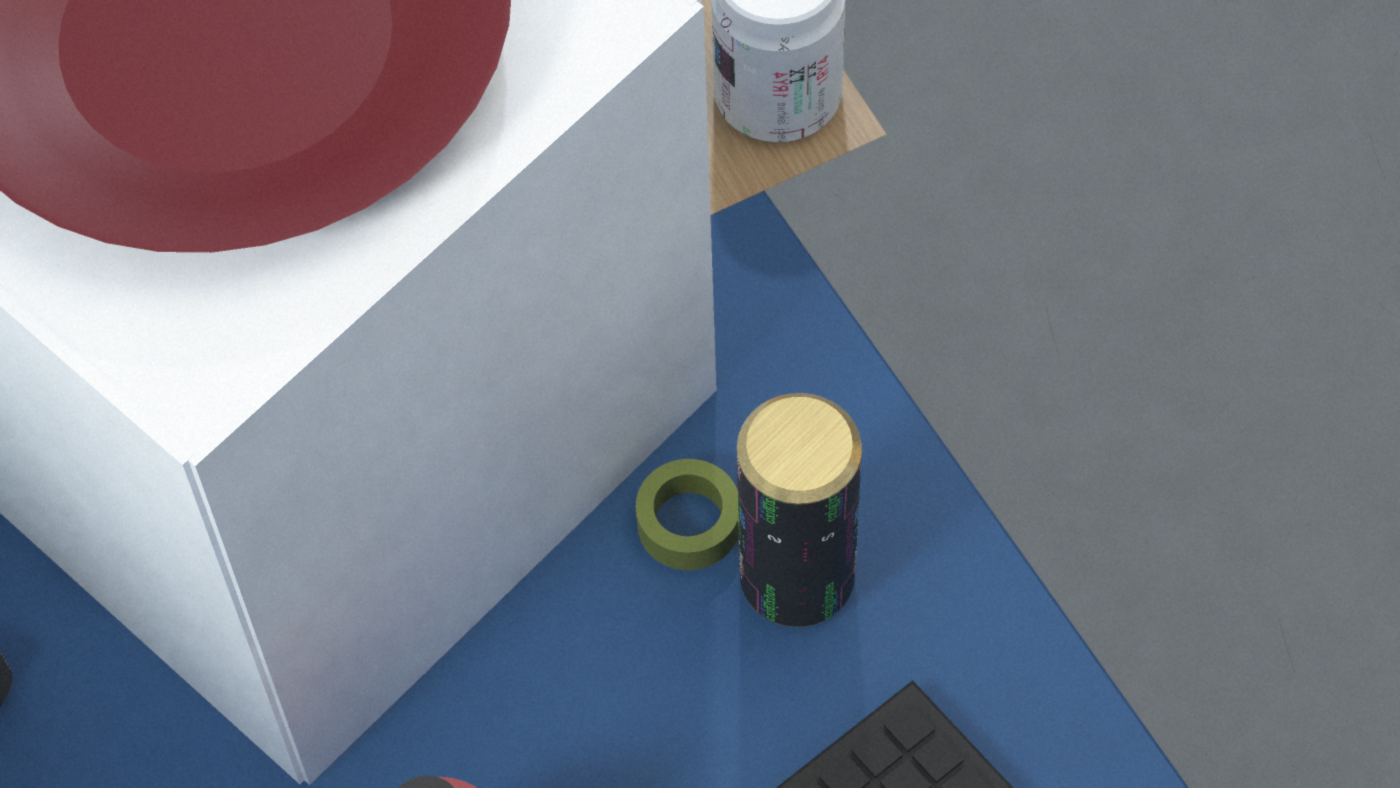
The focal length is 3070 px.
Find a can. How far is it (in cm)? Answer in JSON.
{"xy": [798, 508], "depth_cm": 129.4}
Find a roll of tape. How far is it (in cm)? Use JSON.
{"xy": [681, 483], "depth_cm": 142.9}
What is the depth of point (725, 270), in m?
1.497
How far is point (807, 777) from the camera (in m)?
1.354
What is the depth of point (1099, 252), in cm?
237.9
